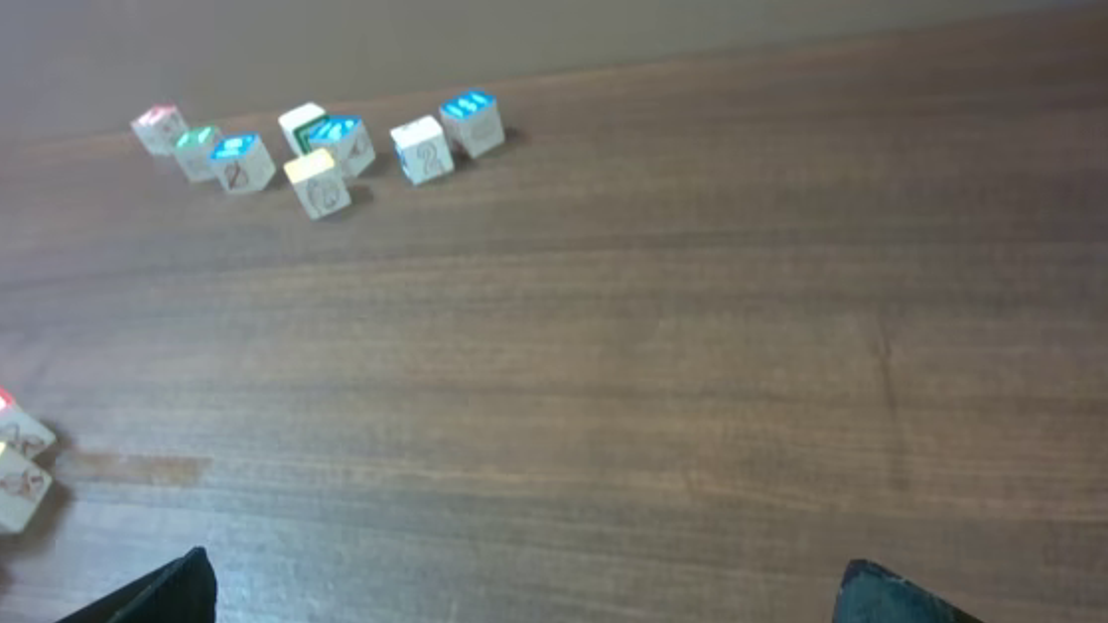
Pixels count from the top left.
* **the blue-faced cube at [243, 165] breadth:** 4.0 cm
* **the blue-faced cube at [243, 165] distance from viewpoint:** 46.0 cm
